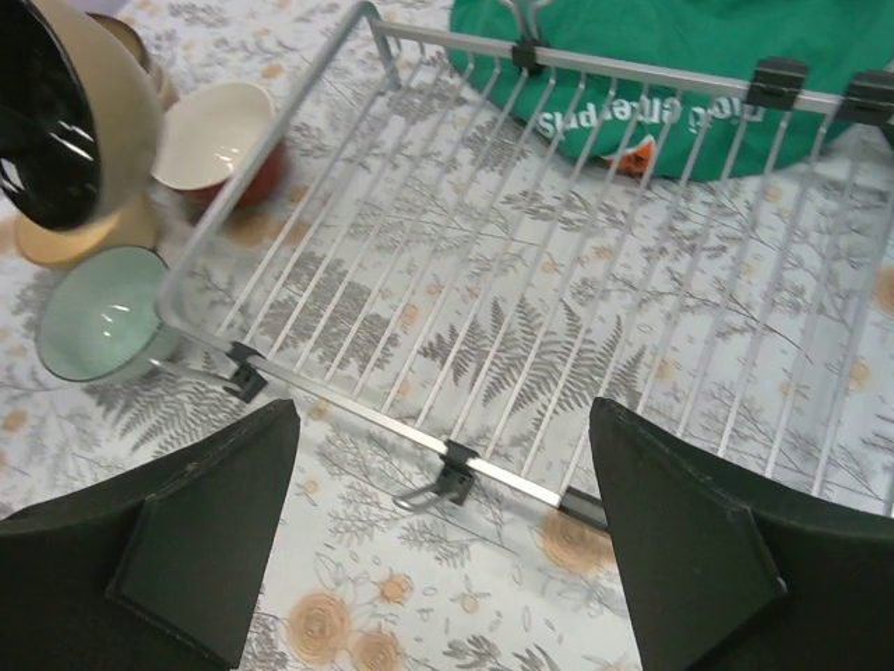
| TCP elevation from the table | 22.0 cm. |
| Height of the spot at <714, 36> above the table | 3.9 cm. |
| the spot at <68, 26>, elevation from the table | 23.6 cm. |
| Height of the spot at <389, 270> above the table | 0.0 cm. |
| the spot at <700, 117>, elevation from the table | 4.2 cm. |
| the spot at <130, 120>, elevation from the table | 20.3 cm. |
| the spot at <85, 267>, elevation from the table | 5.6 cm. |
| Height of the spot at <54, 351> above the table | 5.1 cm. |
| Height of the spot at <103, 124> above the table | 21.3 cm. |
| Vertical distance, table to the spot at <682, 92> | 5.4 cm. |
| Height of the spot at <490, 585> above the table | 0.0 cm. |
